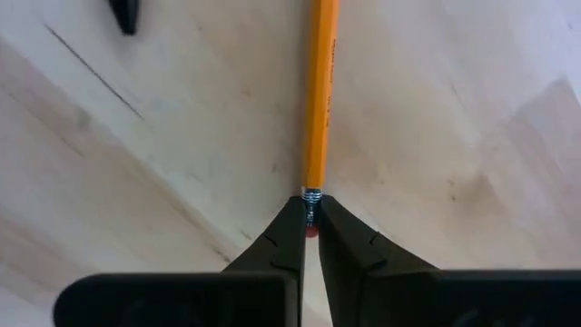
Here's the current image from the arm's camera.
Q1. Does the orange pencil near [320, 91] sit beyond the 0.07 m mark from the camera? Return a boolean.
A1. true

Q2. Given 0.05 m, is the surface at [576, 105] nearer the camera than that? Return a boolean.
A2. false

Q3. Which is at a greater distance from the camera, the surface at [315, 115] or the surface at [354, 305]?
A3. the surface at [315, 115]

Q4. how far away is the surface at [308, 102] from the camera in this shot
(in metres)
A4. 0.097 m

